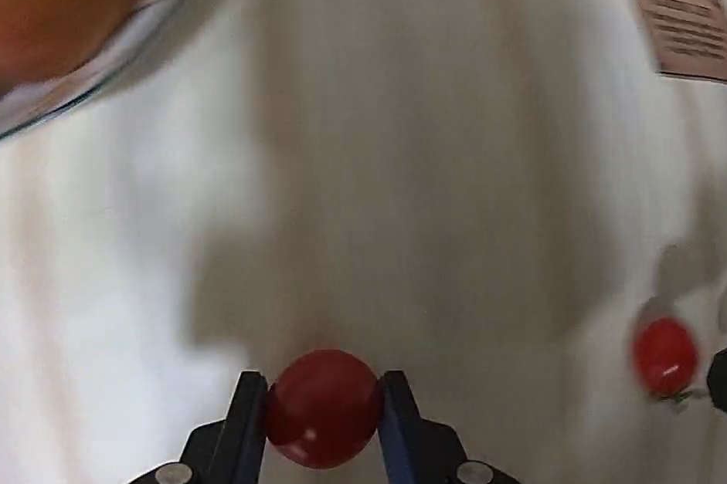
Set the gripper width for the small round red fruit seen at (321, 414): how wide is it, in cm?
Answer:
3 cm
